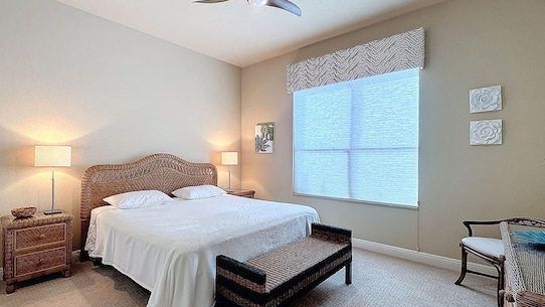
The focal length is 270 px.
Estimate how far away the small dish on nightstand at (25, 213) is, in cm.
261.3
